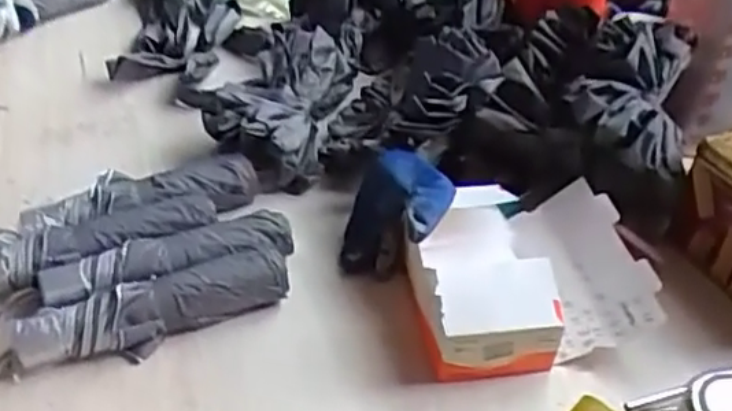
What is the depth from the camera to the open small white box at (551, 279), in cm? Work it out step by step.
Edge pixels: (409, 279), (659, 279)
Physical size across the view ~ 24.6 cm
Size in the image = 659 - 409 = 250 px
Focal length ~ 820 px
Distance = focal length * physical size / size in the image = 820 * 24.6 / 250 = 80.7 cm
